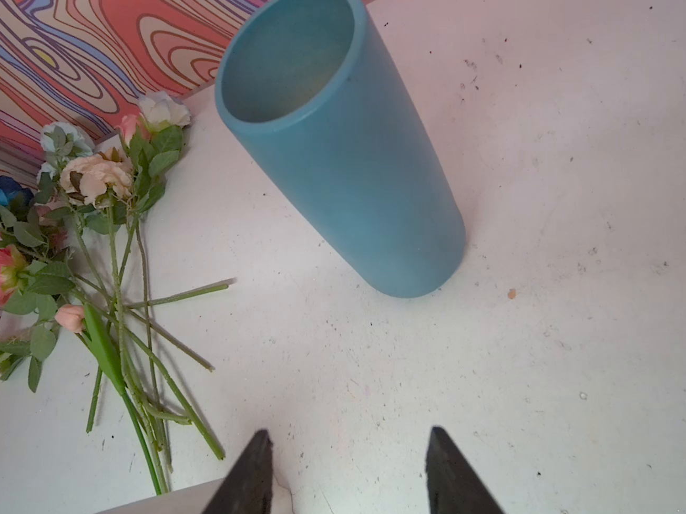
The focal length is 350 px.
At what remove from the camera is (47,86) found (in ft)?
1.94

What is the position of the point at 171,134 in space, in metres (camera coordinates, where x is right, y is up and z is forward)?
(-0.252, 0.169, 0.516)

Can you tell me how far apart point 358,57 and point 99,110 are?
70.2 cm

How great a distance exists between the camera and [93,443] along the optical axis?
0.43 meters

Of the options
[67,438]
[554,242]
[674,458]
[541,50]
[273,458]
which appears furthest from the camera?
[67,438]

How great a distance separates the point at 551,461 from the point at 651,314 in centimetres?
11.6

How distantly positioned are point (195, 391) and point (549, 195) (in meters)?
0.39

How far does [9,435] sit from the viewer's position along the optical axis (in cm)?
50.3

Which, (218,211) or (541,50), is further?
(218,211)

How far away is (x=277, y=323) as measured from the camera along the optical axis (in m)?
0.37

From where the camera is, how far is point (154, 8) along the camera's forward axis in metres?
0.49

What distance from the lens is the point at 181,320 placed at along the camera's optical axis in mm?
431

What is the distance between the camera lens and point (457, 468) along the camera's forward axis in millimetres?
78

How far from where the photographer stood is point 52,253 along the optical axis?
577 millimetres

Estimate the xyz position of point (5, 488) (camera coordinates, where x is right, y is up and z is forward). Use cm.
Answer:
(-44.2, -28.2, 47.3)

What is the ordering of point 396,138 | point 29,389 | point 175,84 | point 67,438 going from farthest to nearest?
point 175,84 → point 29,389 → point 67,438 → point 396,138

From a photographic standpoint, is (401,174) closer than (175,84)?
Yes

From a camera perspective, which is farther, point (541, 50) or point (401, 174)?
point (541, 50)

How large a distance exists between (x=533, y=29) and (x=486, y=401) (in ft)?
1.08

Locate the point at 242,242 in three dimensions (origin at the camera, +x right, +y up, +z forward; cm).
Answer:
(-12.0, 1.7, 42.5)

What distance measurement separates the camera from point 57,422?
1.538 feet

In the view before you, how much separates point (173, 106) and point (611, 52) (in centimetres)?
52.9

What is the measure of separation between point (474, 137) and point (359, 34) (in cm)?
24.1
